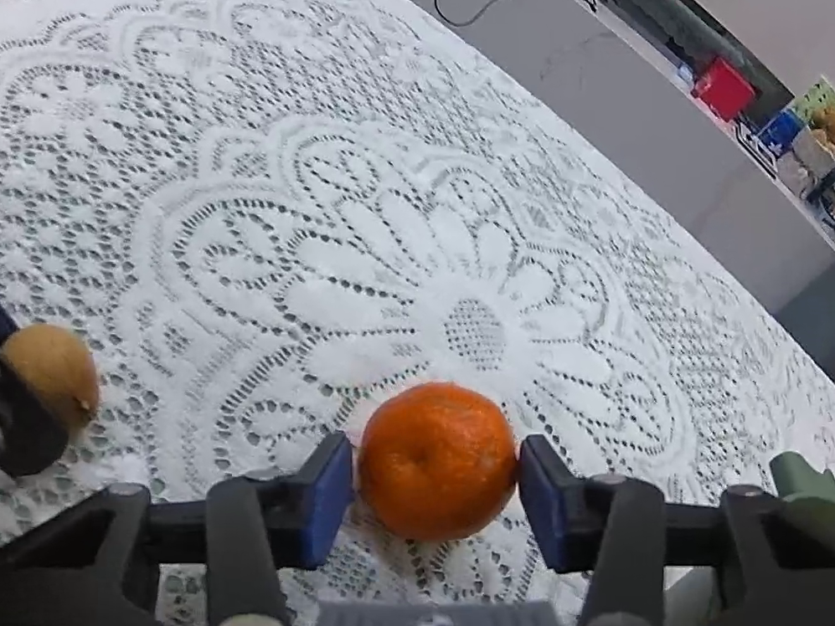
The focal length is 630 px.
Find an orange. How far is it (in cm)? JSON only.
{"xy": [436, 459], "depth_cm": 13.8}
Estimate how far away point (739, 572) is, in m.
0.065
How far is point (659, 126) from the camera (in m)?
1.485
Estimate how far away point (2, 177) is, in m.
0.165
